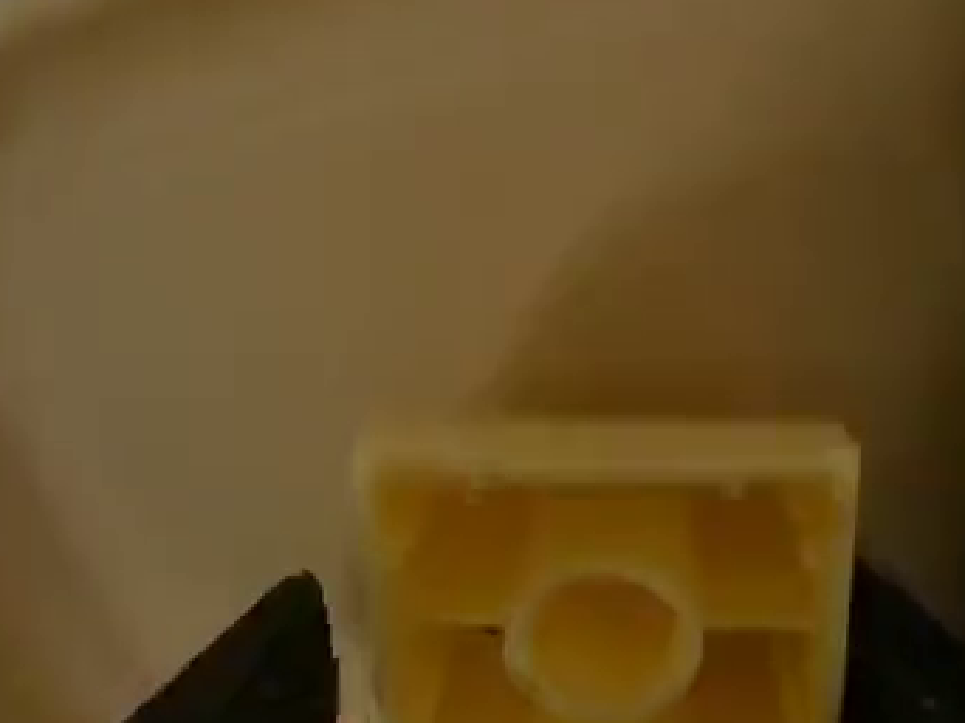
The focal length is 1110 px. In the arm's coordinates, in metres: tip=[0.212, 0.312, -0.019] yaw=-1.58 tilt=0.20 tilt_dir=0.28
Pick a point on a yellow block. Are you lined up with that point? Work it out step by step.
Yellow block: pixel (608, 645)
Going straight down, the gripper lands at: (580, 628)
Error right in the picture ≈ 0.003 m
Error up in the picture ≈ 0.010 m
Picture right, in the arm's axes = (cos(yaw), sin(yaw)) = (cos(-1.58), sin(-1.58)) = (-0.009, -1.000)
Picture up, in the arm's axes = (-sin(yaw), cos(yaw)) = (1.000, -0.009)
Move = error right × picture right + error up × picture up = 0.003 × (-0.009, -1.000) + 0.010 × (1.000, -0.009) = (0.010, -0.003) m
Goal = tip + move = (0.212, 0.312) + (0.010, -0.003) = (0.222, 0.309) m
Length of the move = √(0.010² + (-0.003)²) = 0.010 m
Lined up (within 0.02 m)? 0.010 < 0.02, so yes
